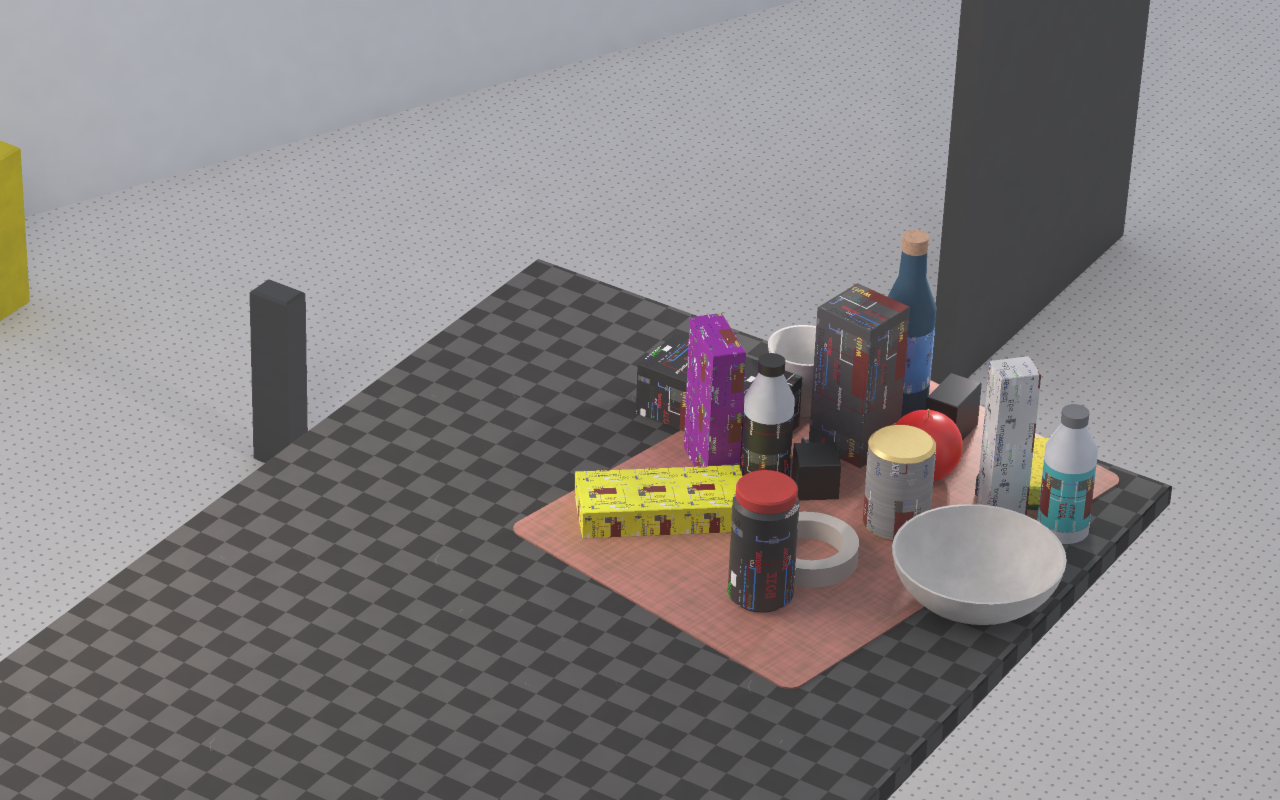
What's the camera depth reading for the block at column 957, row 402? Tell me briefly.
4.47 metres or so.

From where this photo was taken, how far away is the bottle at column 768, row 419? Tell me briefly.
About 4.34 metres from the camera.

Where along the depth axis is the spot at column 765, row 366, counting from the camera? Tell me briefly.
4.32 metres.

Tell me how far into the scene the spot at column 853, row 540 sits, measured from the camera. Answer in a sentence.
That's 4.29 metres.

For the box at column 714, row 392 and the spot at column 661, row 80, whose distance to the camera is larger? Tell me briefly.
the spot at column 661, row 80

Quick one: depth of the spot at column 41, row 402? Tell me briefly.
Estimated at 6.09 metres.

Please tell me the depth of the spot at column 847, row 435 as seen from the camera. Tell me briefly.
Estimated at 4.44 metres.

